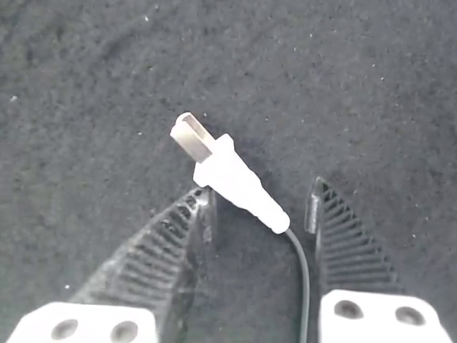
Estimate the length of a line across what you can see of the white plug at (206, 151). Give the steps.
True size ≈ 4.2 cm
Edges: (180, 115), (253, 214)
Size in the image = √((253 − 180)² + (214 − 115)²) = 123 px
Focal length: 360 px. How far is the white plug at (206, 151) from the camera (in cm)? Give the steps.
Distance = focal length × true size / size in the image = 360 × 4.2 / 123 = 12.3 cm
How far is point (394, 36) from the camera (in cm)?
13.6
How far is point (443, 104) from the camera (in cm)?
13.9
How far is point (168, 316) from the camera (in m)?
0.079
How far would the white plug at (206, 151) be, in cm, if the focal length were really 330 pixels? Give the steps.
Distance = focal length × true size / size in the image = 330 × 4.2 / 123 = 11.3 cm
